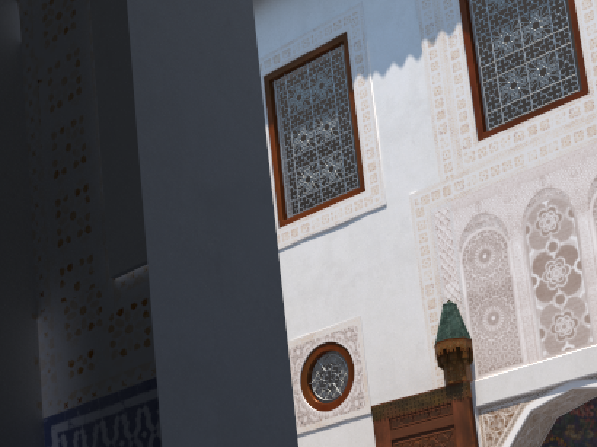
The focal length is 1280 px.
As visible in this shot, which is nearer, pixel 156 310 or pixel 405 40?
pixel 156 310

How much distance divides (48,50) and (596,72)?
536 cm

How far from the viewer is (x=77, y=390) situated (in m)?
1.19

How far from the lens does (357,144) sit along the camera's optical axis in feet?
24.0

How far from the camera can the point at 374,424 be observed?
660 centimetres

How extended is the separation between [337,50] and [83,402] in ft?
21.9

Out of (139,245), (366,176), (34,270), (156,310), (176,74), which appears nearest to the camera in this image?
(156,310)

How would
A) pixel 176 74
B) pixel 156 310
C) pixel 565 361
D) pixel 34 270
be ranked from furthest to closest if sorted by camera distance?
pixel 565 361 > pixel 34 270 > pixel 176 74 > pixel 156 310

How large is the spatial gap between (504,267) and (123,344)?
5425mm

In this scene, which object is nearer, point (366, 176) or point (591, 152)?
point (591, 152)

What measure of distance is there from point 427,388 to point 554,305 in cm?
82

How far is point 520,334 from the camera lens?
248 inches

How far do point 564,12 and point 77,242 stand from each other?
7.78 m

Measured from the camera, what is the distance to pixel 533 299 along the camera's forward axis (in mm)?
6290

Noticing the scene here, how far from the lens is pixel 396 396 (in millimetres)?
6700

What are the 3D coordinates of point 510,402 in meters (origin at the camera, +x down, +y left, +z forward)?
(0.87, -1.04, 6.22)

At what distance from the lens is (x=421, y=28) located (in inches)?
283

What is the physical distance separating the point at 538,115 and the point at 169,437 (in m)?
5.85

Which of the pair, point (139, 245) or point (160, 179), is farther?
point (139, 245)

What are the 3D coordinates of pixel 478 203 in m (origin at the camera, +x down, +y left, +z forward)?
(-0.10, -0.92, 6.65)

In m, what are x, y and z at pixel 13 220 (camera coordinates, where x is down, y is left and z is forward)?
(0.00, 0.28, 1.27)

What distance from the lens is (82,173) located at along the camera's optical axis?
1250 millimetres

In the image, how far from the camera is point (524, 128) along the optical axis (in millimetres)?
6577
